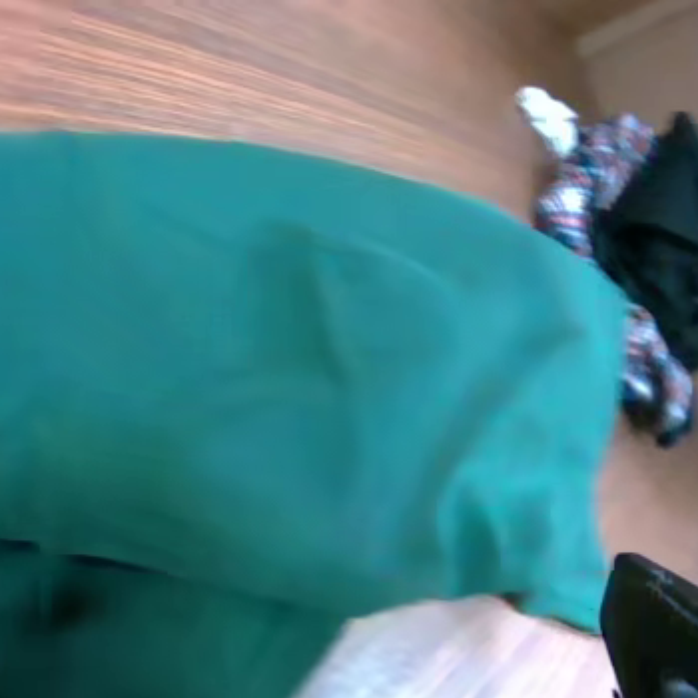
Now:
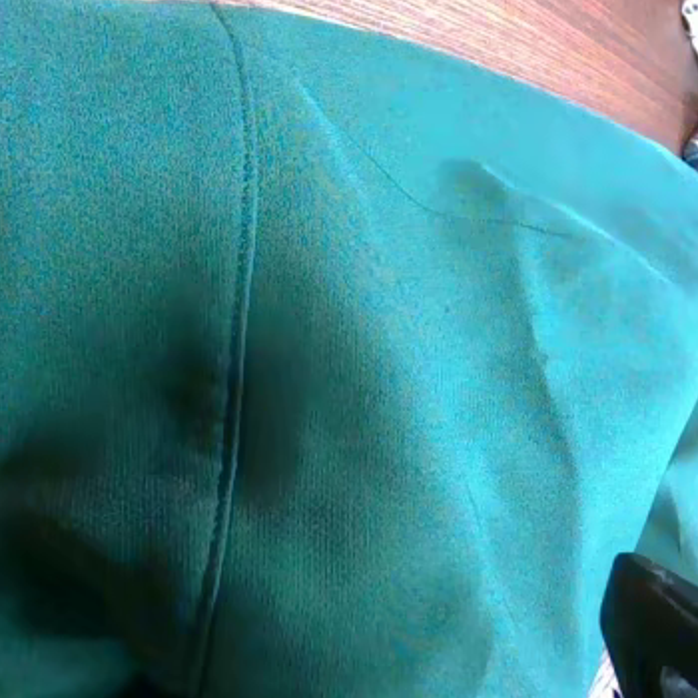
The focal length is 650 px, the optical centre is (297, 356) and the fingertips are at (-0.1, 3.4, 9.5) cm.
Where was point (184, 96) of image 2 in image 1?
[29, 193]
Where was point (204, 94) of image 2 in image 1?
[42, 192]
